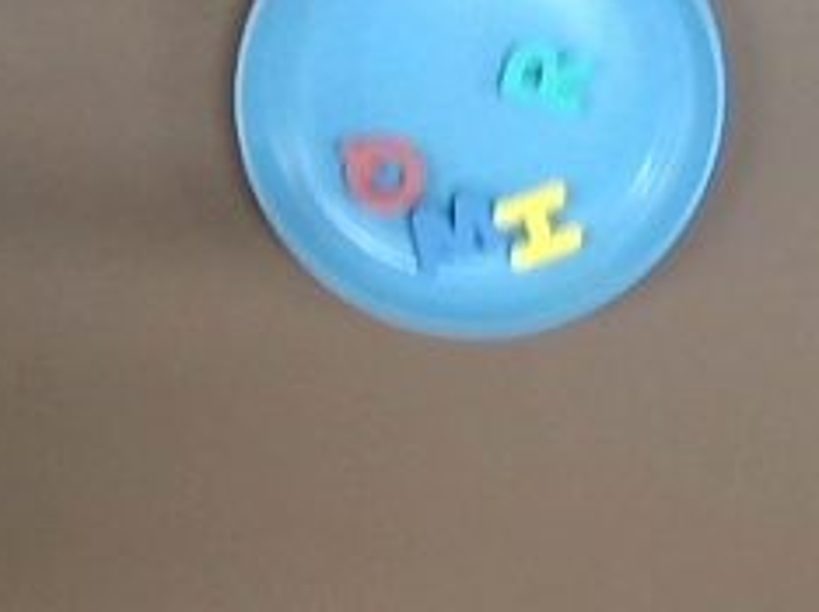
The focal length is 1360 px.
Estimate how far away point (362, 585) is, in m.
0.632
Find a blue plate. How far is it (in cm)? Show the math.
Position in the image: (477, 92)
Edge pixels: (236, 96), (722, 96)
Size in pixels = 722 - 236 = 486 px
True size ≈ 19.7 cm
Depth = focal length * true size / size in pixels = 1360 * 19.7 / 486 = 55.1 cm
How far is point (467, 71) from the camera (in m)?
0.566
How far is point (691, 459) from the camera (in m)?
0.613
